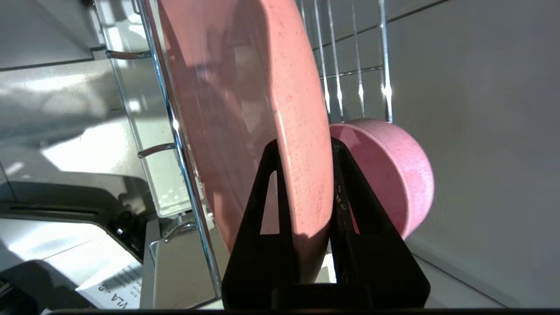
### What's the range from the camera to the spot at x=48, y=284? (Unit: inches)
19 in.

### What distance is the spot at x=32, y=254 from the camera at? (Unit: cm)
46 cm.

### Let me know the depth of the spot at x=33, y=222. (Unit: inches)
18 in.

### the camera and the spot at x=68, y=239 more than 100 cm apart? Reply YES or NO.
NO.

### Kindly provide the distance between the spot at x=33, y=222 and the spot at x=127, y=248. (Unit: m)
0.15 m.

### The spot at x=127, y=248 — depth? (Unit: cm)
51 cm.

